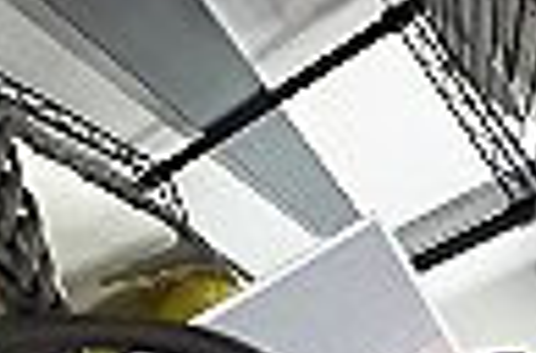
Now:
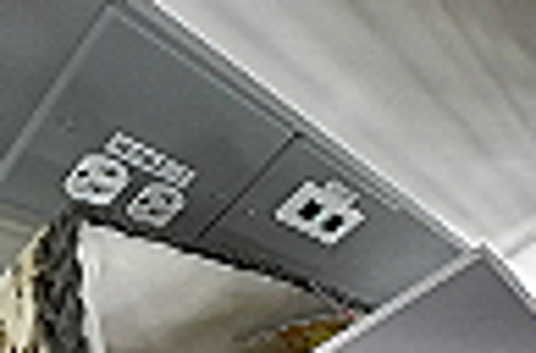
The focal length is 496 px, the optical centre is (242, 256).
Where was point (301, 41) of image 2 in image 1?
out of view
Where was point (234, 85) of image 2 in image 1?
out of view
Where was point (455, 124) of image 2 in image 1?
out of view
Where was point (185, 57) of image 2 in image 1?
out of view
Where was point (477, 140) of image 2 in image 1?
out of view
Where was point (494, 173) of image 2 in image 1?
out of view
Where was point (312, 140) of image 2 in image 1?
out of view
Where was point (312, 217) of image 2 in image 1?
out of view
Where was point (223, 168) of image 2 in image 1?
out of view
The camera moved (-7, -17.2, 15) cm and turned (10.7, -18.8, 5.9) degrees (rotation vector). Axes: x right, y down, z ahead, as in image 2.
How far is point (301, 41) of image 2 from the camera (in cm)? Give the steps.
Match in image 1: out of view, so can't triangulate
Depth ≈ 30.5 cm
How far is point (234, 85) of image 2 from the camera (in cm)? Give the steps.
Match in image 1: out of view, so can't triangulate
Depth ≈ 26.7 cm
